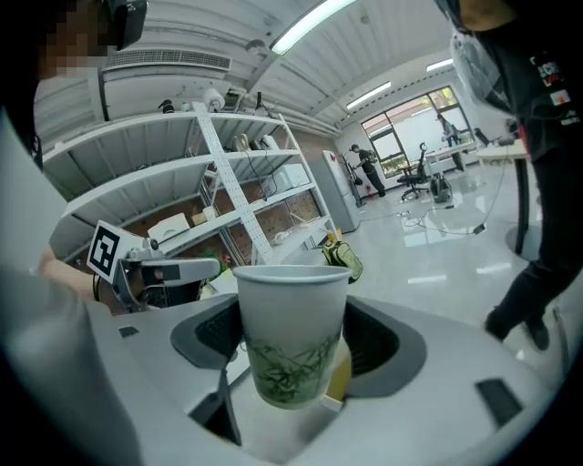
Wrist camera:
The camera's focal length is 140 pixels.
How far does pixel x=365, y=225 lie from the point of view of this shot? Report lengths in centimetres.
232.3
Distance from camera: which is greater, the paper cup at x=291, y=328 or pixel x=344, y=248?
pixel x=344, y=248
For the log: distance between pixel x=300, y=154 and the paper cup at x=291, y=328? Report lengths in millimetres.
1673
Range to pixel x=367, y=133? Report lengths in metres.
3.667
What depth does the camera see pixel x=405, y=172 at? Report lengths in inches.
86.5
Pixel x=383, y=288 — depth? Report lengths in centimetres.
95.2
